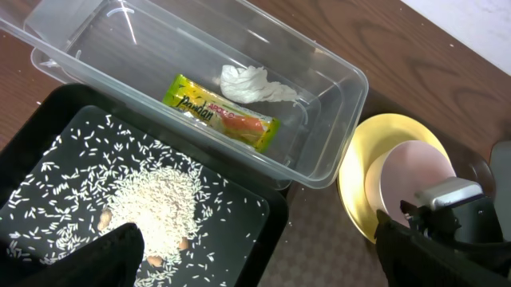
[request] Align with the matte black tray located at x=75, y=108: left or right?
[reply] Left.
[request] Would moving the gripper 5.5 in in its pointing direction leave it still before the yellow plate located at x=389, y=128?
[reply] Yes.
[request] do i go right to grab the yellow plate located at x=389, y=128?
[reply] Yes.
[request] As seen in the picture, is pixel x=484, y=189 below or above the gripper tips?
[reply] Above.
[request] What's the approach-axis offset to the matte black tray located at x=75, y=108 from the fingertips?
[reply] About 19.9 cm.
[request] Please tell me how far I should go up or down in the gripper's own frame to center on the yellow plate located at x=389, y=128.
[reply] Down 7.1 cm.
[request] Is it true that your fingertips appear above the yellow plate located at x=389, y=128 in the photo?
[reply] No.
